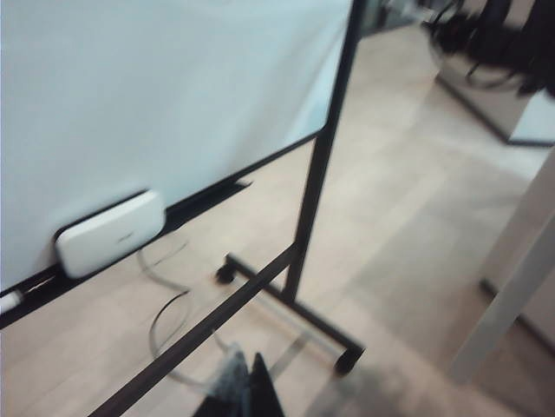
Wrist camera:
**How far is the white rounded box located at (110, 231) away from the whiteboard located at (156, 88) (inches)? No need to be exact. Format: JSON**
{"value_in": 7}

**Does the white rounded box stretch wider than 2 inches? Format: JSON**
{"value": true}

